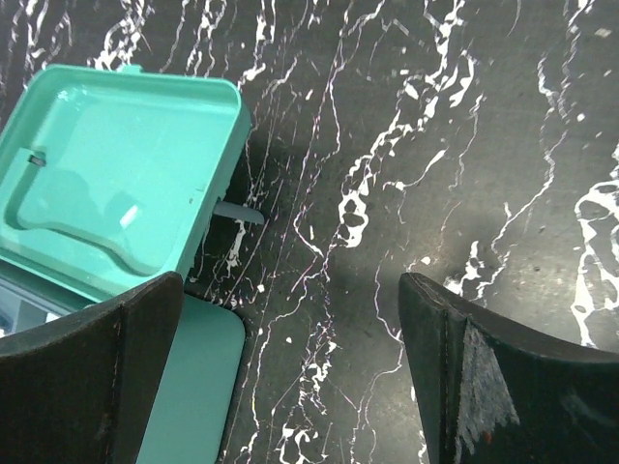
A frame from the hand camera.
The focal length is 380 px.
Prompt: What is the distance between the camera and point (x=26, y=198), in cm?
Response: 30.9 centimeters

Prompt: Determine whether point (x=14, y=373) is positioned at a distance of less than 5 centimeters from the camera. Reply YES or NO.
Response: NO

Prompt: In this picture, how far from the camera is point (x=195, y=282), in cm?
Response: 34.8 centimeters

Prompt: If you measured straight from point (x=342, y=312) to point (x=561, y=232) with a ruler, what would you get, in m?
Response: 0.158 meters

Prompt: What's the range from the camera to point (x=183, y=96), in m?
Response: 0.277 meters

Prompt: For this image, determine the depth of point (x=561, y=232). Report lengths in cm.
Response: 24.1 centimeters

